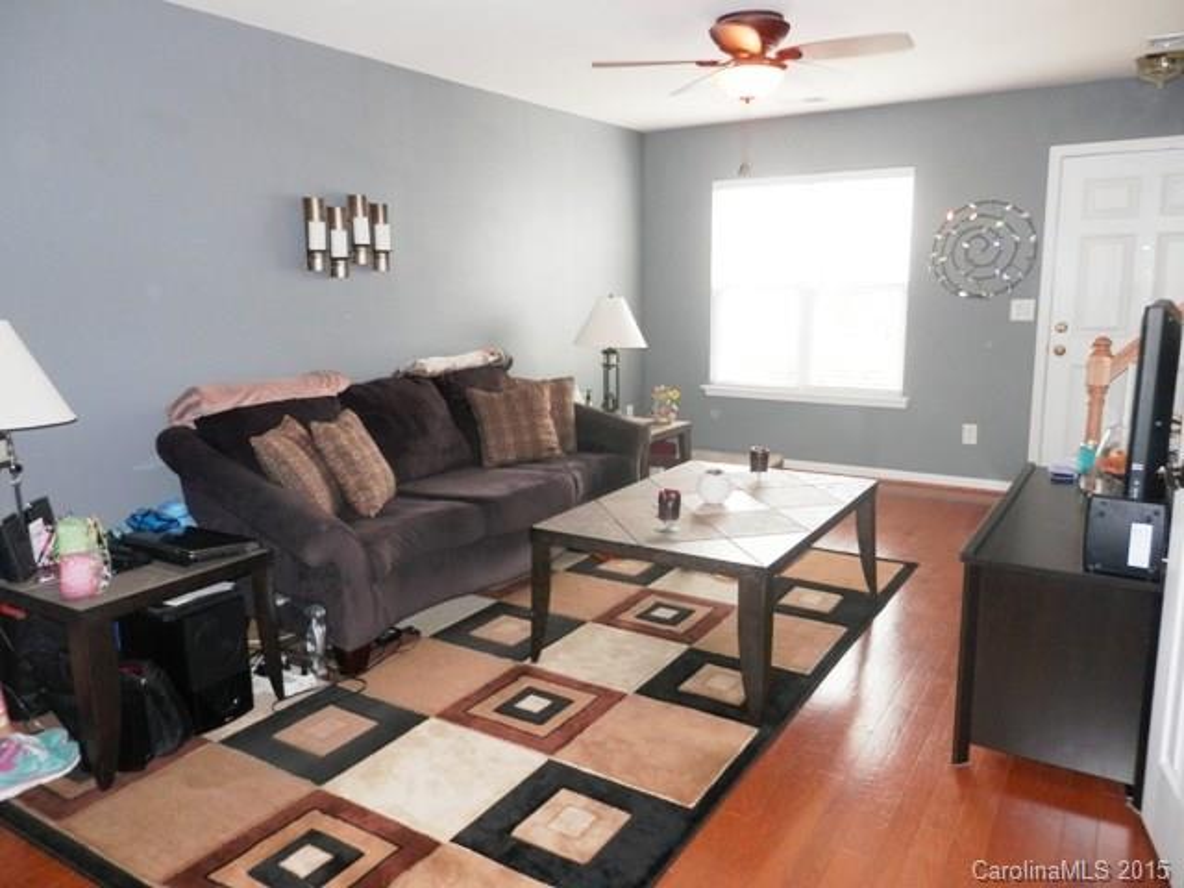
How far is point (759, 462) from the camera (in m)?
3.632
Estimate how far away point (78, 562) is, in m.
2.363
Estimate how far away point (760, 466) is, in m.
3.632
